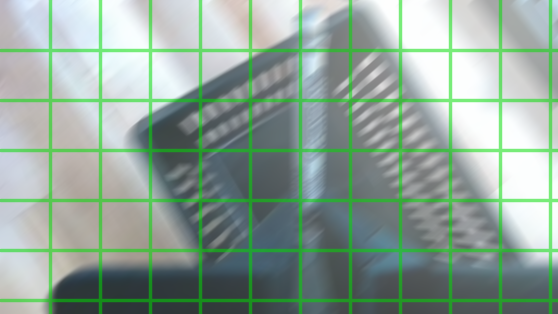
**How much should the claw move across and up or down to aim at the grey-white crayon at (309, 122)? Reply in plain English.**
Jog 3 mm left and 36 mm up.

